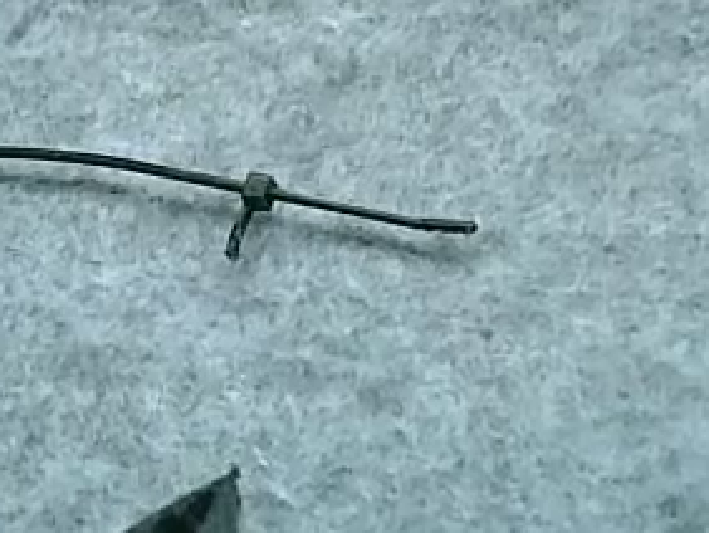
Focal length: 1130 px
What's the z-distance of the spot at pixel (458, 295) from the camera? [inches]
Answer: Around 6.6in
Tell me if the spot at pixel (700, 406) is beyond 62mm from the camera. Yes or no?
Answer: Yes
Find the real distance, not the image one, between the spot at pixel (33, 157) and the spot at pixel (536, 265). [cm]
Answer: Around 8.7cm
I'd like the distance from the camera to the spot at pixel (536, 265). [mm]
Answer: Around 167mm
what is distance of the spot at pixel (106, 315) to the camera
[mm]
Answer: Around 181mm
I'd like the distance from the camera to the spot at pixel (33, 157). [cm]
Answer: Around 19.2cm
